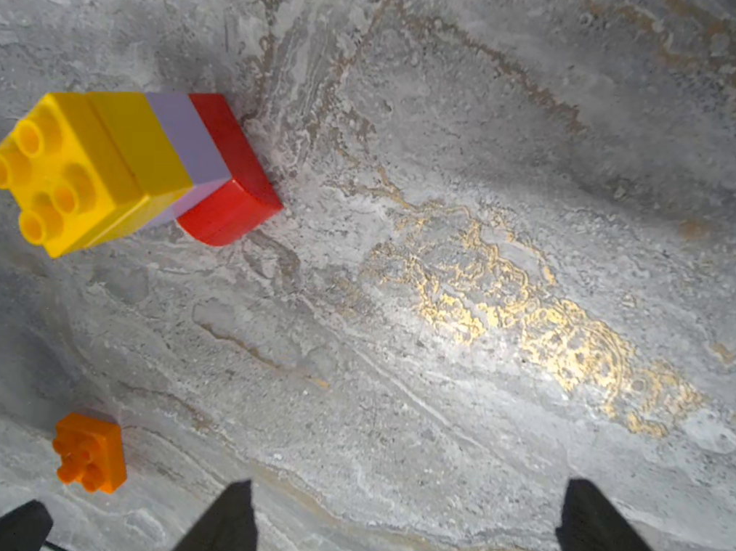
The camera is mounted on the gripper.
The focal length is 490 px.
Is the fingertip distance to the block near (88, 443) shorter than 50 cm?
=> yes
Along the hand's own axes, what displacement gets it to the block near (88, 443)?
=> 15.9 cm to the left / 10.3 cm down / 10.5 cm forward
